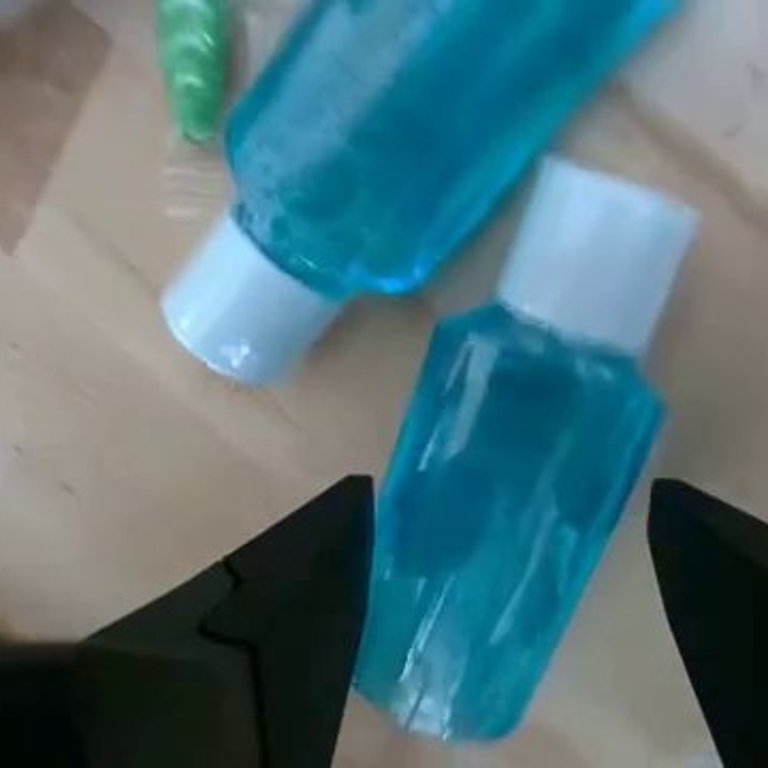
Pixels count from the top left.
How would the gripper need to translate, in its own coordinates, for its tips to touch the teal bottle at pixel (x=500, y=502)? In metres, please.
left 0.003; up 0.004; back 0.006
